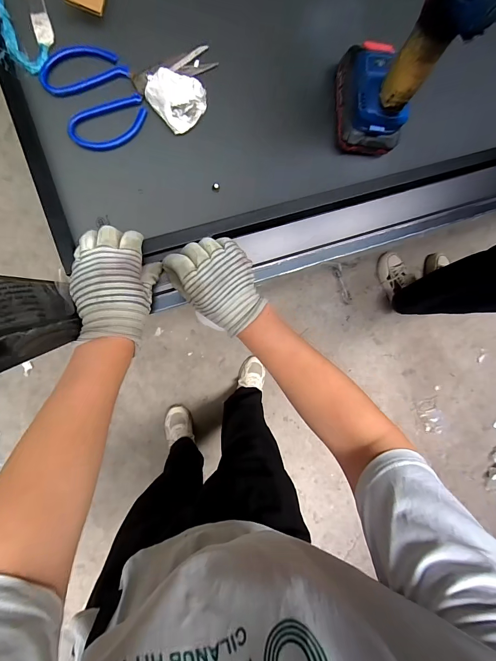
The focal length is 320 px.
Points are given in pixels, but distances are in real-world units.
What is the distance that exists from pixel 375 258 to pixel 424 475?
1.184 m

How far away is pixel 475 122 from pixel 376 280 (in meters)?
0.753

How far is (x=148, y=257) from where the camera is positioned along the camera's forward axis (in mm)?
388

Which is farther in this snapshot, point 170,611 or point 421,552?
point 170,611

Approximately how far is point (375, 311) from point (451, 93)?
0.826 metres

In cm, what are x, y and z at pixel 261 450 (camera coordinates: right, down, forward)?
(3.1, 27.4, 72.9)

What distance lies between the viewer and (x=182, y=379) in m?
1.293

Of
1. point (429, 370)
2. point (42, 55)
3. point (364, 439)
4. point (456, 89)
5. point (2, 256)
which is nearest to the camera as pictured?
point (364, 439)

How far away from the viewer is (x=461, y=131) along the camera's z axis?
66.2 cm

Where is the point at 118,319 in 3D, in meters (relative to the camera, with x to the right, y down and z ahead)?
(-0.132, -0.011, 0.326)

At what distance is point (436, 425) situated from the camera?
144.2 centimetres

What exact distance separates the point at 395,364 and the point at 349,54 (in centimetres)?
124.1

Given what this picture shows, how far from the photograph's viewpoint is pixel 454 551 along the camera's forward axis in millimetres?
220

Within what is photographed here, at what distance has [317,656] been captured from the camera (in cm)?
20.3

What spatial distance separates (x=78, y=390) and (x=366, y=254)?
126.1 centimetres

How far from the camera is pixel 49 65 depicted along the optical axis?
0.370 metres

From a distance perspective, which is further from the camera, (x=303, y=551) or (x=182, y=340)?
(x=182, y=340)

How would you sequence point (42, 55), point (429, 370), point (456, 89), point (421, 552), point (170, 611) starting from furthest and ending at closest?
point (429, 370), point (456, 89), point (42, 55), point (170, 611), point (421, 552)

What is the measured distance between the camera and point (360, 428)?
32.1 cm

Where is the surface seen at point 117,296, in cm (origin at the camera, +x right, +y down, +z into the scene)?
(-13.3, -3.5, 32.4)

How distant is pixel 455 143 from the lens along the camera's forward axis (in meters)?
0.670

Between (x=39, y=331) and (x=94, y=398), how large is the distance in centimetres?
7.6

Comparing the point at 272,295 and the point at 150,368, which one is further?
the point at 272,295
